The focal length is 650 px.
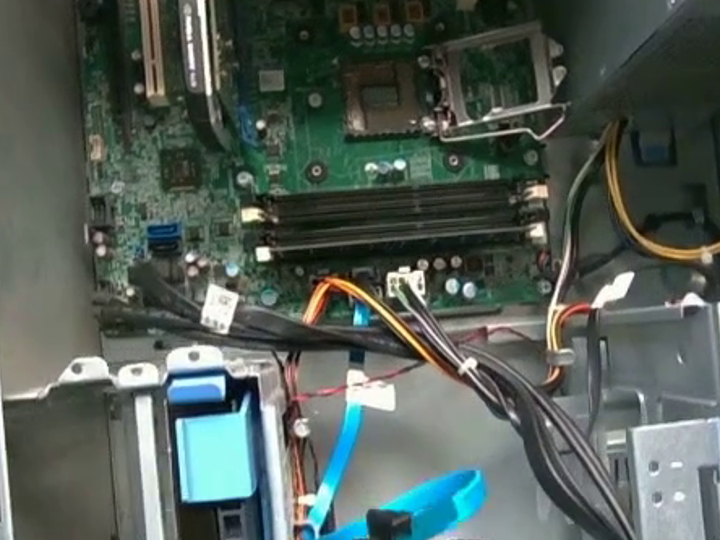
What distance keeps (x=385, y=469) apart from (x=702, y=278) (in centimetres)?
21.0

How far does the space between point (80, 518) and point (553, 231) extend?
282mm

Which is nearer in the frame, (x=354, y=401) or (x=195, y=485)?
(x=195, y=485)

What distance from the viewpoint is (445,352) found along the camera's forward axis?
0.289 metres

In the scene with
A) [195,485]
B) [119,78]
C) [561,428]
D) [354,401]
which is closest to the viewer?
[195,485]

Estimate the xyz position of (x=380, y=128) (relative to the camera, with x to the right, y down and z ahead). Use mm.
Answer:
(11, -76, 354)

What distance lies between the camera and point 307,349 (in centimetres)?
28.8

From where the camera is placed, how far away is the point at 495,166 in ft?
1.173

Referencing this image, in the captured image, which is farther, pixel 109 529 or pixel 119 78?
pixel 119 78

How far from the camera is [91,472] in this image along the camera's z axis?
12.30 inches

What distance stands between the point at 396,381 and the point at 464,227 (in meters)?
0.094

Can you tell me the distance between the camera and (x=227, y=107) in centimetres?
30.8

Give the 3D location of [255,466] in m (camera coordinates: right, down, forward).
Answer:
(-0.034, 0.064, 0.206)

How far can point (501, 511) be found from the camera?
1.163ft

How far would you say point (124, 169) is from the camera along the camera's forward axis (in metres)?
0.347

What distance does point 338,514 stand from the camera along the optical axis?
1.146ft

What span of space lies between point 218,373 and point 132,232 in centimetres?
16.9
